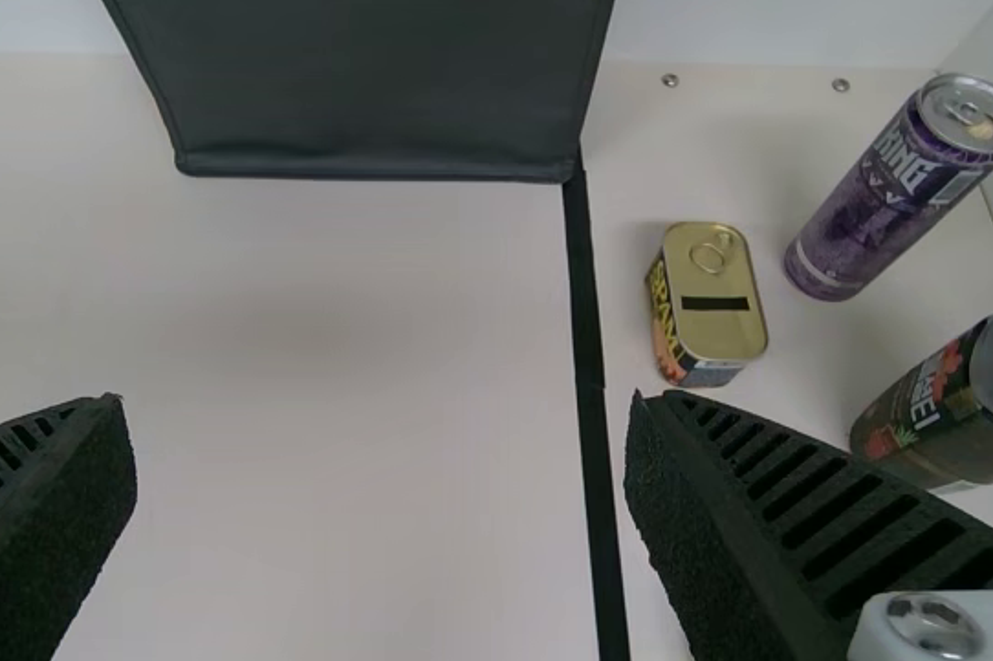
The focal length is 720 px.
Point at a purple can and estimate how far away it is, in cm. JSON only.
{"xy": [953, 130], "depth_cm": 37.2}
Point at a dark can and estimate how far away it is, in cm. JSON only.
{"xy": [940, 431], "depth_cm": 37.2}
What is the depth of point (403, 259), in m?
0.510
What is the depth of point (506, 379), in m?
0.473
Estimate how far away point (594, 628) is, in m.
0.410
